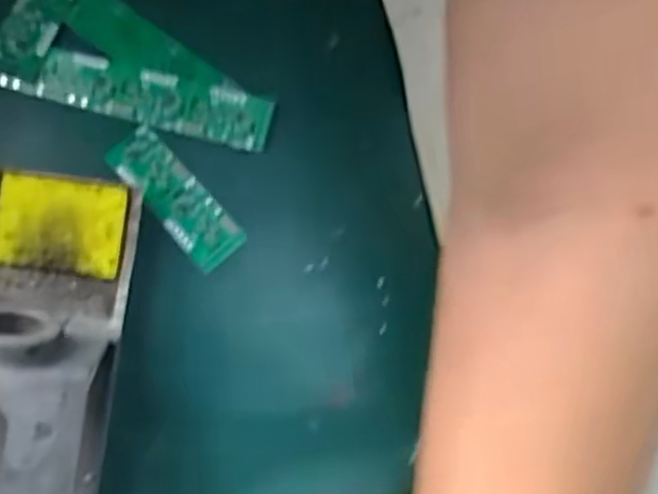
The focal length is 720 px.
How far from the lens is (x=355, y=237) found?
33.8 centimetres

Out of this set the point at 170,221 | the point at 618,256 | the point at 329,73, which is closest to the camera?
the point at 618,256

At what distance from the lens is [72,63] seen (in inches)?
13.04

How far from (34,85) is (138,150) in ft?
0.19

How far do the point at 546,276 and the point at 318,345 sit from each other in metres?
0.12

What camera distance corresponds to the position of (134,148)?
32.7 cm

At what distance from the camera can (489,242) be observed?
9.50 inches

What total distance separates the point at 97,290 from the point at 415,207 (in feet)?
0.49

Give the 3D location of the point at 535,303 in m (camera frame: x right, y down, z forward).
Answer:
(0.060, 0.017, 0.231)

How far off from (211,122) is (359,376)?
0.13m

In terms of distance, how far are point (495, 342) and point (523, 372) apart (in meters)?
0.01

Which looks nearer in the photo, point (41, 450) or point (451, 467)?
point (41, 450)

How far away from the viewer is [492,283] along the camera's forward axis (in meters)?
0.24

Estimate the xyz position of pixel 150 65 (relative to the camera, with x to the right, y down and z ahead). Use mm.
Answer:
(-85, -87, 338)

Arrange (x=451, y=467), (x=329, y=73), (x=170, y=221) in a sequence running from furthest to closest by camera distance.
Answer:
1. (x=329, y=73)
2. (x=170, y=221)
3. (x=451, y=467)

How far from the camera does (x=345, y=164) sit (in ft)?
1.13

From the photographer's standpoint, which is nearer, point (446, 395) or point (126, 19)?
point (446, 395)

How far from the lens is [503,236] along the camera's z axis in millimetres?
237

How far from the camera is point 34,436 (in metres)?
0.23

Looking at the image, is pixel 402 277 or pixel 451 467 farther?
pixel 402 277

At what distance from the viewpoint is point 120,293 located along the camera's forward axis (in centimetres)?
29.5

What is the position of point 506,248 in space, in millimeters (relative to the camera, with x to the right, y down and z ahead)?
(53, 1, 237)

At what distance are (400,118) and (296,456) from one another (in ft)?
0.53
